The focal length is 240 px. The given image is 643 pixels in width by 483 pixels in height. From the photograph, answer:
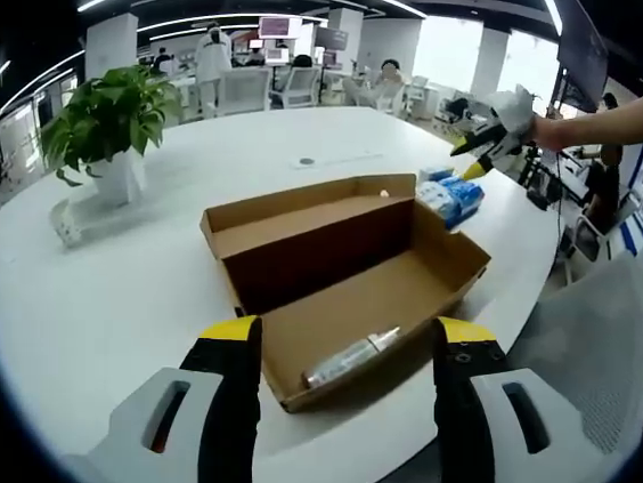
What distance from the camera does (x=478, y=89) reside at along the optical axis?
327.9cm

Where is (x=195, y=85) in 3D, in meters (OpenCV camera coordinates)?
(-1.471, -1.691, 2.031)

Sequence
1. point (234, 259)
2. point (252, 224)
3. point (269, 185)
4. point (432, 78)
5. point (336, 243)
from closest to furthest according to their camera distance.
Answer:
1. point (234, 259)
2. point (336, 243)
3. point (252, 224)
4. point (269, 185)
5. point (432, 78)

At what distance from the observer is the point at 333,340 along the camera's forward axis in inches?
10.54

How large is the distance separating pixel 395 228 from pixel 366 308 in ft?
0.434

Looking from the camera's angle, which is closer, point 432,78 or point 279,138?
point 279,138

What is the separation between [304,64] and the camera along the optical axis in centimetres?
214.4

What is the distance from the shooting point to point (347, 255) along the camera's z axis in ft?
1.099

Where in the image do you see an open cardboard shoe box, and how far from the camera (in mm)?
[343,263], 340 mm

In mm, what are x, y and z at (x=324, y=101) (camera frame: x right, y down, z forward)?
(11, -2388, 3658)

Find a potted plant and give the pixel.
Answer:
(110,126)

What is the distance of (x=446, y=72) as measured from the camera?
11.921 ft

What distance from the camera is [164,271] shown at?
1.038 feet

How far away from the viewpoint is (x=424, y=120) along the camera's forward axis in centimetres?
391.3

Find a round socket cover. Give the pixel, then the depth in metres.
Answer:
(306,162), 0.600 metres

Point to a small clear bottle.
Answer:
(352, 357)

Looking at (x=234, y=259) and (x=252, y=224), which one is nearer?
(x=234, y=259)

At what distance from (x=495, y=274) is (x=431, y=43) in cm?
577.5

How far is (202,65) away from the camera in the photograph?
6.041 feet

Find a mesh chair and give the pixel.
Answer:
[605, 343]

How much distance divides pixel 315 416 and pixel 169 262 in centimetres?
30.2

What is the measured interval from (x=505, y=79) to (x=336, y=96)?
3.365 meters
